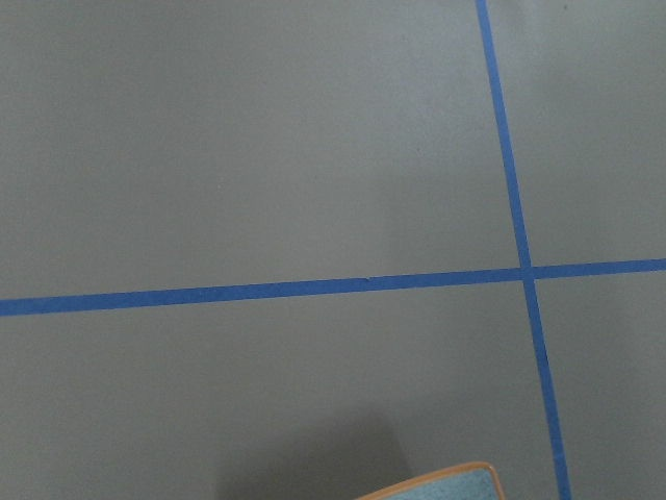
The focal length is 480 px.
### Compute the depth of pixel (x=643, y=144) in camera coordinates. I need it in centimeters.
44.1 cm.

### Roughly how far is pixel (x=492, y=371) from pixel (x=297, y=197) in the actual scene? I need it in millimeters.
195 mm.

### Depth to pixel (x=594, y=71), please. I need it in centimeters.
44.3 cm.

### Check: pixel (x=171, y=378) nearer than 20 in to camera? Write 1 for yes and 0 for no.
1

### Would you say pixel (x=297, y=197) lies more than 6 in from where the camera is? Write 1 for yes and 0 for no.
1

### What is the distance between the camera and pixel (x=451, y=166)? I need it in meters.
0.387 m.

